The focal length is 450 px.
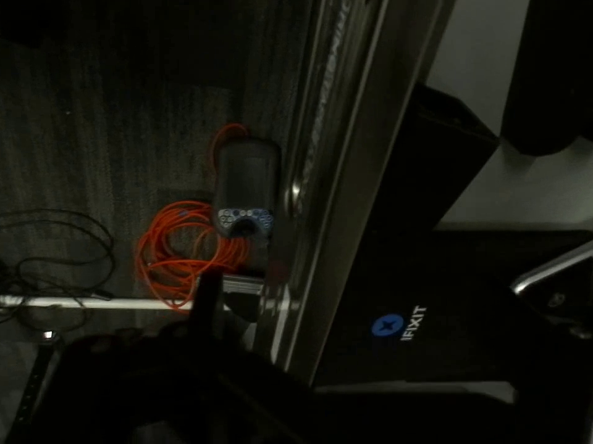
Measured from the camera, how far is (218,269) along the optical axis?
1338mm

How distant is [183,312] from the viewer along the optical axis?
1481mm

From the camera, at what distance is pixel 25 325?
1402mm

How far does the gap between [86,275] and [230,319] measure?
0.476 meters

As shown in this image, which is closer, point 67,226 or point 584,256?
point 584,256

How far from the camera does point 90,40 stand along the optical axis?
89.8 centimetres

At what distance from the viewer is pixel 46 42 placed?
2.900ft

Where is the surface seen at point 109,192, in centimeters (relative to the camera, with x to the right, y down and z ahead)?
(-49.1, -7.7, 115.6)

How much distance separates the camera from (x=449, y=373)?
33.6 centimetres

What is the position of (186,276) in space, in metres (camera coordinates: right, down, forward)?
(-0.339, 0.169, 1.373)

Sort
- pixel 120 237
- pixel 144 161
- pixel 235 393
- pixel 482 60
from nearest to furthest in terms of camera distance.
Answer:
1. pixel 235 393
2. pixel 482 60
3. pixel 144 161
4. pixel 120 237

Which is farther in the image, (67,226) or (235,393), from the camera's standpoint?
(67,226)

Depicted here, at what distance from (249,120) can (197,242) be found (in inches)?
16.37

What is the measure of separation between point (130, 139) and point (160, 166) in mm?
103

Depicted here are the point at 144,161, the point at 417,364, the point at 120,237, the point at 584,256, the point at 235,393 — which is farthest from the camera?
the point at 120,237

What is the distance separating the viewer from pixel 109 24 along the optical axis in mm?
886

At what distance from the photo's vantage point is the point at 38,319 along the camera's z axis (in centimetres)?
139.4

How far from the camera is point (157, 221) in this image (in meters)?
1.233

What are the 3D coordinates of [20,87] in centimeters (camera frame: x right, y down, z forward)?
(-59.2, -29.1, 93.2)

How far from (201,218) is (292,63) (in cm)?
49.1

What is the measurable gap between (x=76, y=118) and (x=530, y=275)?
100.6 centimetres

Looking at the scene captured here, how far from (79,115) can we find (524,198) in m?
0.994

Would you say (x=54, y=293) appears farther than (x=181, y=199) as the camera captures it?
Yes
